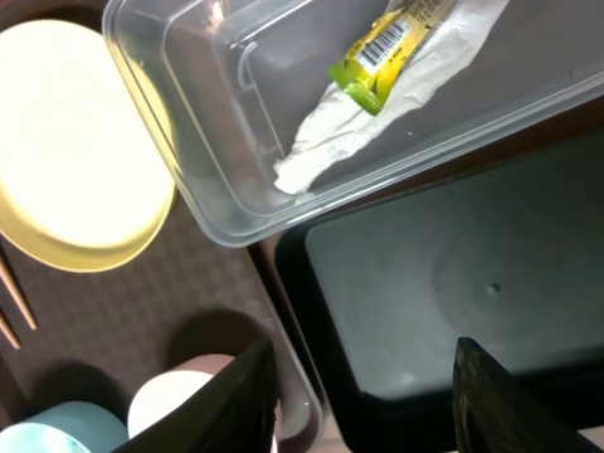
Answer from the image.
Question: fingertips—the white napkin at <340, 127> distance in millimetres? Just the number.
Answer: 196

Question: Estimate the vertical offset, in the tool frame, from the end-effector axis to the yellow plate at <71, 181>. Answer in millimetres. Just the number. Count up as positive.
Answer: -33

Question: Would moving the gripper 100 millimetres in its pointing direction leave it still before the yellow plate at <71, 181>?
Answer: Yes

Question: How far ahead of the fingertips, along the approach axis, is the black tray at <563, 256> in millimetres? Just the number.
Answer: 176

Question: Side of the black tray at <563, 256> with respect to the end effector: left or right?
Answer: right

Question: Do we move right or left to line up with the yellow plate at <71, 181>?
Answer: left

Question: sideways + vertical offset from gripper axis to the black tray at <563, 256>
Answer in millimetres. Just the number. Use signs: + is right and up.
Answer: [139, -65]

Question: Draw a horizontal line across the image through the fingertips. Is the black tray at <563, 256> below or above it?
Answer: Above

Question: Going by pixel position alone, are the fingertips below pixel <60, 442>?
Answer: No

